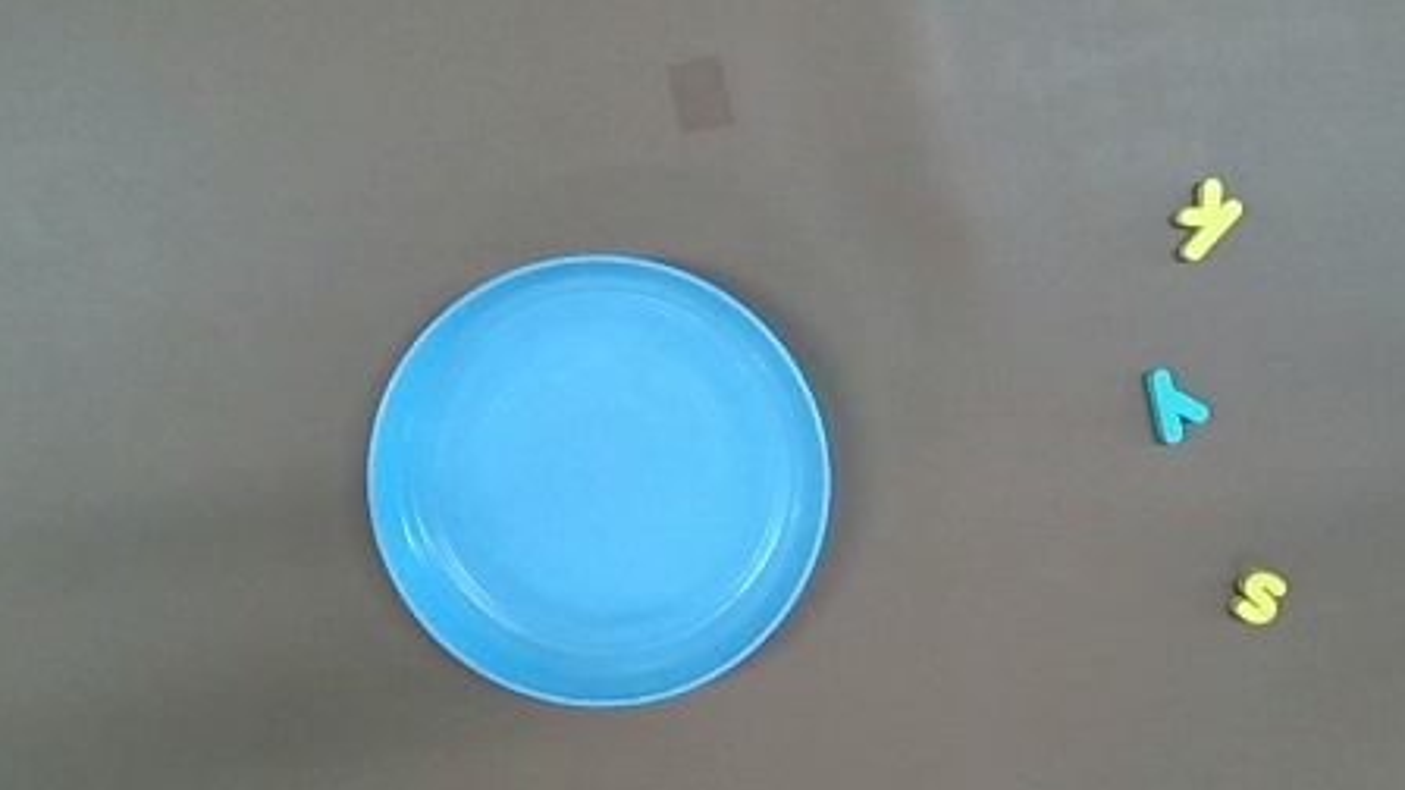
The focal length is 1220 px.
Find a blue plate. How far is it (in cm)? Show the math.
Position in the image: (597, 478)
Edges: (368, 481), (832, 481)
Size in the image = 832 - 368 = 464 px
Actual size ≈ 20.0 cm
Distance from the camera = focal length × actual size / size in the image = 1220 × 20.0 / 464 = 52.6 cm
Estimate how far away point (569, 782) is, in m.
0.564
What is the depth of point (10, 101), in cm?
51.5
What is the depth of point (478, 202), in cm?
53.1
